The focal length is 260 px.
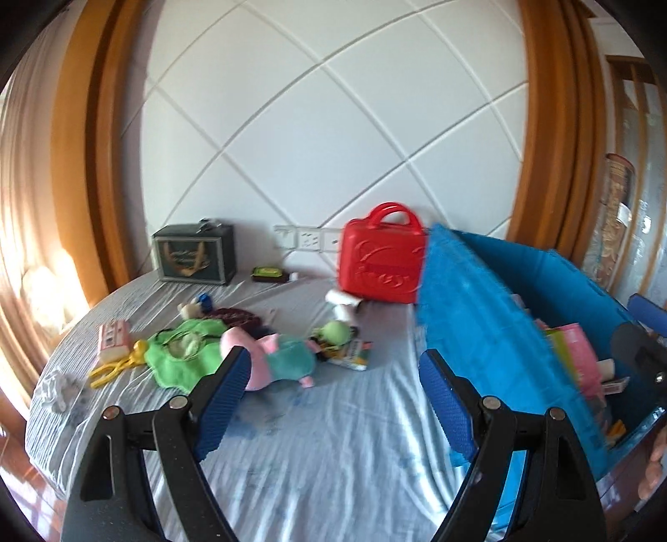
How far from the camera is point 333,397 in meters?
0.474

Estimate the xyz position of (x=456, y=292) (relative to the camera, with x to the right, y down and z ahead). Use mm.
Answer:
(203, 17, 385)

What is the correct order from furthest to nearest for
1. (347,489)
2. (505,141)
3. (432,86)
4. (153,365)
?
(505,141)
(432,86)
(153,365)
(347,489)

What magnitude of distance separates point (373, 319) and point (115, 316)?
0.801 metres

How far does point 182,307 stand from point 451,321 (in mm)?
639

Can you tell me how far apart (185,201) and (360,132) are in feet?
2.080

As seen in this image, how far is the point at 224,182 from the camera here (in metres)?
0.746

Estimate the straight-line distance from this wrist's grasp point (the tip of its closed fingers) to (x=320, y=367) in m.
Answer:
0.443

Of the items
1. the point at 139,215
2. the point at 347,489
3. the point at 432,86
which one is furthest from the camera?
the point at 139,215

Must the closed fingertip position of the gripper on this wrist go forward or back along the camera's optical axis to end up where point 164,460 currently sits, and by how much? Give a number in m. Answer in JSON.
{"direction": "back", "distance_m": 0.086}

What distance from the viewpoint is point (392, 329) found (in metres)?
0.679

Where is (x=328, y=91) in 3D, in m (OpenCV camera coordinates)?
(-0.011, -0.578, 0.620)

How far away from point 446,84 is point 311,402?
3.223 feet

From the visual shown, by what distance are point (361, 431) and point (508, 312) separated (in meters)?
0.325

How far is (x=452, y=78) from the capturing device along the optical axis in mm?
575

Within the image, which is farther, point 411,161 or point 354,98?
point 411,161

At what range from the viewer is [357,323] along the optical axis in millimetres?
630

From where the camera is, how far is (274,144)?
70.0cm

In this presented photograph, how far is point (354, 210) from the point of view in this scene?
0.809 m

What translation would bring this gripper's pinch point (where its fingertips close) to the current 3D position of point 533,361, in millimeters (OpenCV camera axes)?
(193, 41, 50)

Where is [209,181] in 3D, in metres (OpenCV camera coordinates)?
(-0.412, -0.335, 0.740)

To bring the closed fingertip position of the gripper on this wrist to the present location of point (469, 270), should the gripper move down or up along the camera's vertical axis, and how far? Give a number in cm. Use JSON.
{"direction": "up", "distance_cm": 5.3}

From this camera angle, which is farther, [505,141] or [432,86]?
[505,141]

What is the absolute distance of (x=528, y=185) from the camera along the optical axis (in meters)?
0.638

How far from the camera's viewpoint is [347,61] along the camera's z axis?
56.8 cm

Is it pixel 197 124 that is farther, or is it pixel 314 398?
pixel 197 124

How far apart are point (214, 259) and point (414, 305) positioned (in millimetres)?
644
